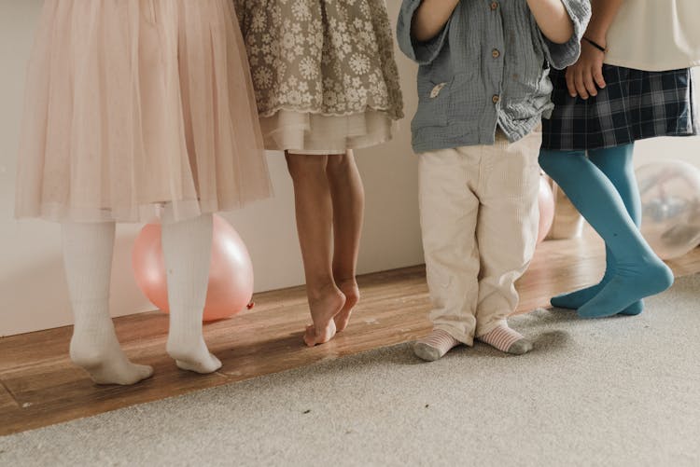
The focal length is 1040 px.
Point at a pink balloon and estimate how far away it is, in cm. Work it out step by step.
Pixel: (220, 270)
Endpoints: (132, 259), (252, 280)
Apparent size = √((252 - 132)² + (280 - 259)²) = 122 px
Real size ≈ 24.1 cm
Depth = focal length · real size / apparent size = 1040 · 24.1 / 122 = 205.4 cm
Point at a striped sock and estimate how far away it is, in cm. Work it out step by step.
Pixel: (507, 340)
Endpoints: (477, 336), (531, 347)
Apparent size = √((531 - 477)² + (347 - 336)²) = 55 px
Real size ≈ 9.6 cm
Depth = focal length · real size / apparent size = 1040 · 9.6 / 55 = 181.5 cm
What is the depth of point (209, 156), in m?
1.673
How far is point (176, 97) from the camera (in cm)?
164.1
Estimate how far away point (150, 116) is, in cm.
163.6
